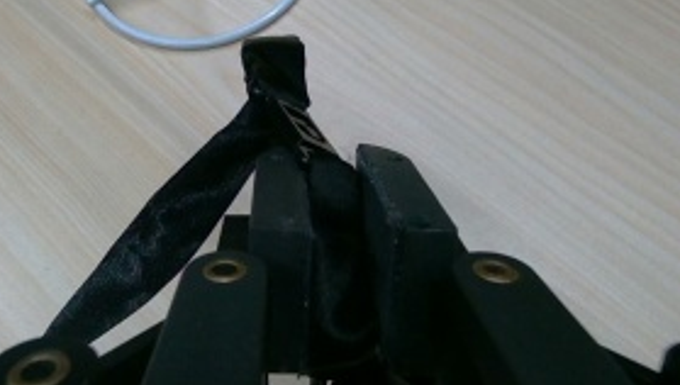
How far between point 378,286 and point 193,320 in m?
0.034

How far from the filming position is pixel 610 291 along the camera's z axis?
244 mm

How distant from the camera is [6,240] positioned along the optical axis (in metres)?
0.234

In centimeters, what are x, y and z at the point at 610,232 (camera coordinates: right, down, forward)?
(11.9, 1.7, 25.2)

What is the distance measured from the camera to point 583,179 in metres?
0.259

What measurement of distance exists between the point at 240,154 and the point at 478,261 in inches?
2.68

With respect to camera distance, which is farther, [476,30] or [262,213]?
[476,30]

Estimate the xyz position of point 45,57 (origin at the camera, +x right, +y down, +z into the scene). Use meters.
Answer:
(-0.159, -0.073, 0.265)

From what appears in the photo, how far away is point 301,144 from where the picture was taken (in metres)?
0.115

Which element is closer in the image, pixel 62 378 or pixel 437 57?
pixel 62 378

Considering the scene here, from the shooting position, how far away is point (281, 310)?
0.261 ft

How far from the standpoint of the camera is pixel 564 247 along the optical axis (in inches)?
9.79

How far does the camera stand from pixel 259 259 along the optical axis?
0.249 feet

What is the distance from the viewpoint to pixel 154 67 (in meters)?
0.266

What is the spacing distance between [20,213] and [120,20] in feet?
0.371

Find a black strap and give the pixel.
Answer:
(279, 103)

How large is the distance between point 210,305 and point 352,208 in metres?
0.041

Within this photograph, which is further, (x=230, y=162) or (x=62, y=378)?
(x=230, y=162)
